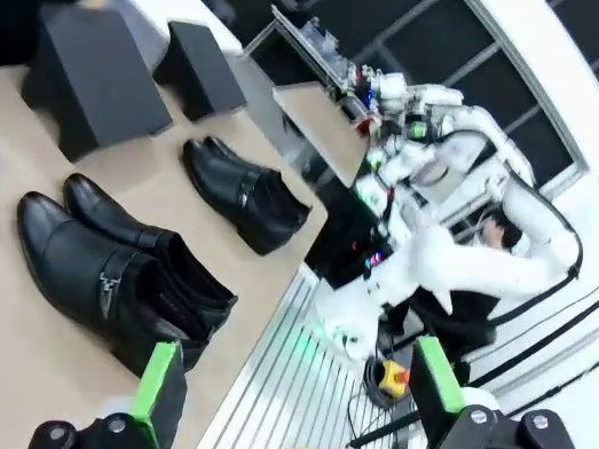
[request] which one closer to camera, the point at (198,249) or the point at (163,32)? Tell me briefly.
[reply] The point at (198,249) is closer to the camera.
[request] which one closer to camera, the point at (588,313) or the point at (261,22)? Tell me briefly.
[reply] The point at (588,313) is closer to the camera.
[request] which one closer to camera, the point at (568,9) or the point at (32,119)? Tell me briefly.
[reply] The point at (32,119) is closer to the camera.
